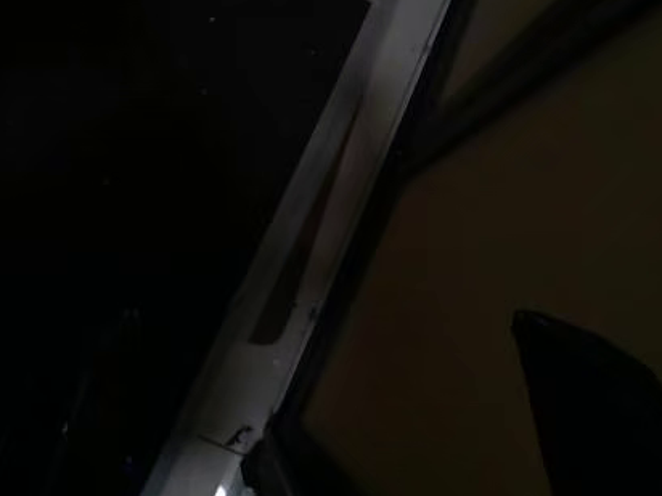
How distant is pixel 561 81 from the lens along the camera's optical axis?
41.7 centimetres

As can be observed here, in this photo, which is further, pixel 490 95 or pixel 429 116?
pixel 429 116

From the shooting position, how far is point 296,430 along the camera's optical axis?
60.4 cm

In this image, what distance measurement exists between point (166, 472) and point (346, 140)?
0.415 m

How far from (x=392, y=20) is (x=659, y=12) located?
49.4 centimetres

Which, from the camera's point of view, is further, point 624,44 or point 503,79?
point 503,79

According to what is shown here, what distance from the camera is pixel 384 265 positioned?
24.60 inches

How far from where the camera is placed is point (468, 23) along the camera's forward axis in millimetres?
738

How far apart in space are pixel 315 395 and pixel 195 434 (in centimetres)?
13.6

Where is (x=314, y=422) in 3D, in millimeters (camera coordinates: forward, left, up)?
(616, 16, -164)

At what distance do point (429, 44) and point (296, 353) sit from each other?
1.326 feet

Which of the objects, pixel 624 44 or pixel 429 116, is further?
pixel 429 116

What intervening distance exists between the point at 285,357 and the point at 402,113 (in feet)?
1.041

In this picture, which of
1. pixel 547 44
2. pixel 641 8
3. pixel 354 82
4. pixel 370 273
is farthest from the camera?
pixel 354 82

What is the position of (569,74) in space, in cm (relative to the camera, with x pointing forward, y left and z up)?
(40.8, -14.4, 10.5)

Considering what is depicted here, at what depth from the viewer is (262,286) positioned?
72.0cm

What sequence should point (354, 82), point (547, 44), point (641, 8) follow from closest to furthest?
point (641, 8), point (547, 44), point (354, 82)

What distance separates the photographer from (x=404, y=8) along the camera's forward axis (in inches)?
31.49

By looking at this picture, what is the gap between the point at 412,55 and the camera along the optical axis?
0.794 metres

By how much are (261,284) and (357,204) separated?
0.477ft

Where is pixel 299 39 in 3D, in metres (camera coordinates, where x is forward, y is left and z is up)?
(0.766, 0.037, 0.246)

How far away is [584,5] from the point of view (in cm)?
42.4

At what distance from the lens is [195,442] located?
2.209 feet
